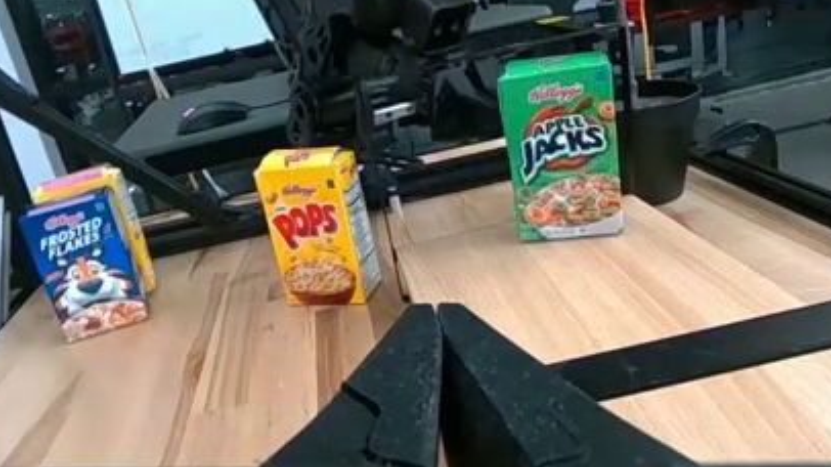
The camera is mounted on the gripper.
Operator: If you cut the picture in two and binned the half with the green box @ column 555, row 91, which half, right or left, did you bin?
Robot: right
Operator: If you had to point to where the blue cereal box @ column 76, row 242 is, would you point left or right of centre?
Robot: left
